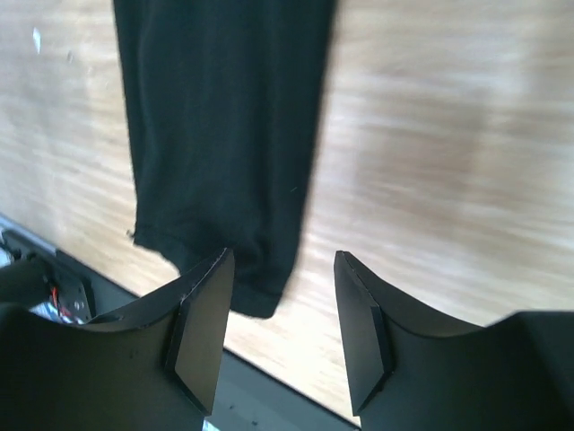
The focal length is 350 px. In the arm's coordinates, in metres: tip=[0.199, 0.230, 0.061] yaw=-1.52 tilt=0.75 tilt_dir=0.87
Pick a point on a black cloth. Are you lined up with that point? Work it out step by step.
Black cloth: pixel (224, 74)
Where the gripper would land if it went straight down: (335, 219)
Offset right in the image ≈ -0.063 m
Offset up in the image ≈ 0.071 m
Image right, in the arm's axes = (cos(yaw), sin(yaw)) = (cos(-1.52), sin(-1.52)) = (0.051, -0.999)
Image up, in the arm's axes = (-sin(yaw), cos(yaw)) = (0.999, 0.051)
Move = offset right * image right + offset up * image up = -0.063 * (0.051, -0.999) + 0.071 * (0.999, 0.051) = (0.068, 0.067) m
New position = tip + move = (0.199, 0.230) + (0.068, 0.067) = (0.267, 0.297) m
Distance to move = sqrt(0.068^2 + 0.067^2) = 0.095 m
Lined up (within 0.02 m)? 0.095 >= 0.02, so no
